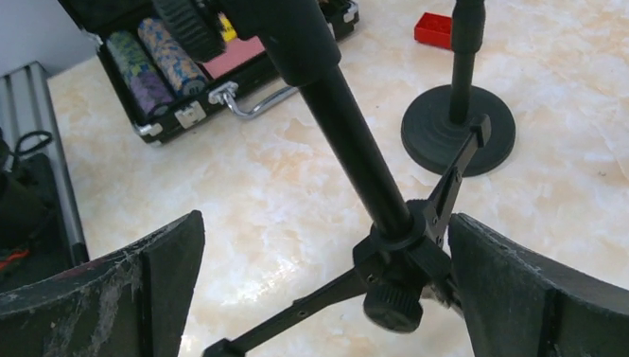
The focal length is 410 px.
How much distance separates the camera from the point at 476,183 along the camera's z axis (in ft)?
1.217

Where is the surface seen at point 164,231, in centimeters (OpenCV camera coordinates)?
(-4.4, 1.5, 12.2)

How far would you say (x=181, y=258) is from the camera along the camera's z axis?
0.129 metres

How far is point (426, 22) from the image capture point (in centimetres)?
47.9

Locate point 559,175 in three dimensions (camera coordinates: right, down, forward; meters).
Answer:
(0.222, -0.002, 0.357)

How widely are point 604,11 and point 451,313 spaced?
40.9 cm

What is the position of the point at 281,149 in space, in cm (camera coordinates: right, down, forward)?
(-3.5, -3.2, 44.1)

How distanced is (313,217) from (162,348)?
0.275 m

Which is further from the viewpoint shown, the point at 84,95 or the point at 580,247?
the point at 84,95

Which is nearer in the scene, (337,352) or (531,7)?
(337,352)

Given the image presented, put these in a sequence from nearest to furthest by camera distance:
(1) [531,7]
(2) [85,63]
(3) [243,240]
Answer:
1. (3) [243,240]
2. (1) [531,7]
3. (2) [85,63]

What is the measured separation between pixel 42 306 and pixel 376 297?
11.0 cm

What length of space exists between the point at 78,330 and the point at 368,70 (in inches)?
17.45

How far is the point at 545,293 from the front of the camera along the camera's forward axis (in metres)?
0.080

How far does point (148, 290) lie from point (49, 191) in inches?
16.94

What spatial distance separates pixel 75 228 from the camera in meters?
0.438

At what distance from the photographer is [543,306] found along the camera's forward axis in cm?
8.0

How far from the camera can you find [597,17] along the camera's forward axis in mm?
452

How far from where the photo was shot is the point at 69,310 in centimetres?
7.6

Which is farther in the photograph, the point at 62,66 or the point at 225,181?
the point at 62,66

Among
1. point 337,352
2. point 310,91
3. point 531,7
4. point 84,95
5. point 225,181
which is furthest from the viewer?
point 84,95

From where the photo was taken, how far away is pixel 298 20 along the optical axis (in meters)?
0.109

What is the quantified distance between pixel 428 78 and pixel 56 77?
1.712 feet
